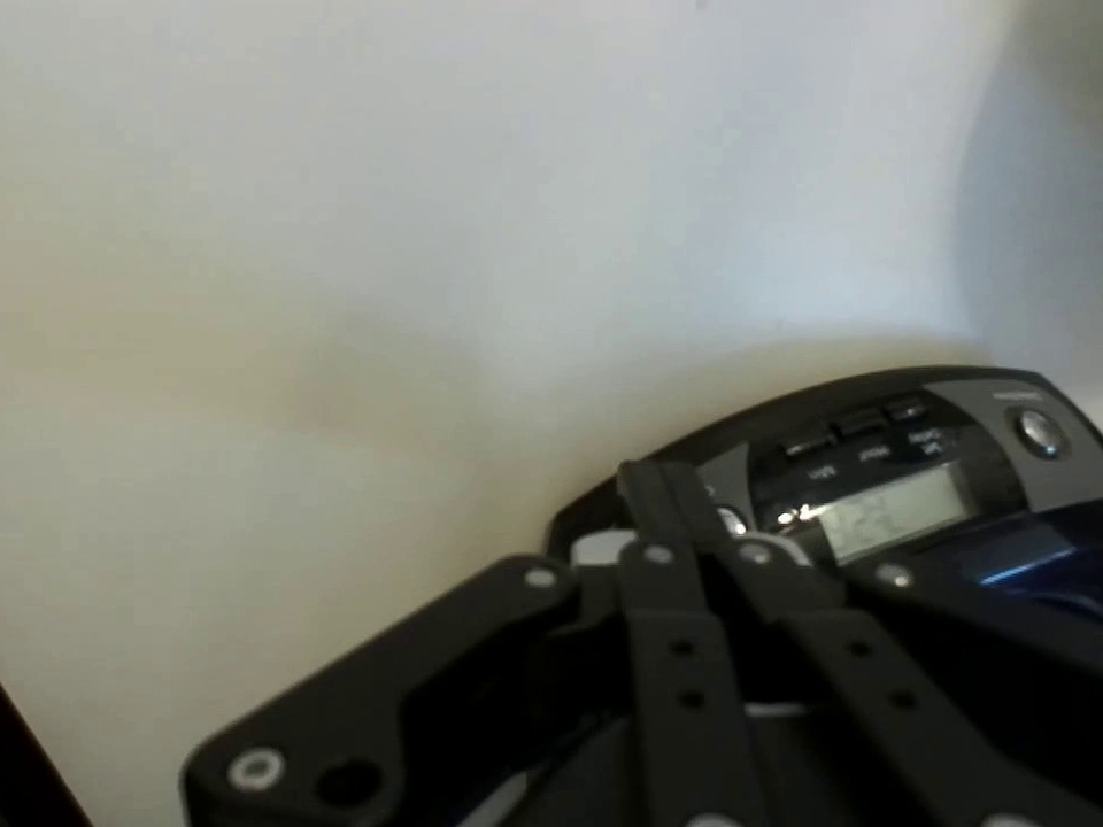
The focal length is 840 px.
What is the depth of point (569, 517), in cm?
19.4
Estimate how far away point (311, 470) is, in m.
0.171
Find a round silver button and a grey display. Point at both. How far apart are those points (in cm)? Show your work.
Round silver button: pixel (1041, 433), depth ≈ 19.3 cm
Grey display: pixel (896, 511), depth ≈ 18.1 cm
Offset across the image ≈ 4.2 cm
Depth offset = 19.3 − 18.1 = 1.2 cm
Straight-line distance = √(offset across the image² + depth offset²) = √(4.2² + 1.2²) = 4.4 cm
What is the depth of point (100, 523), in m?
0.161
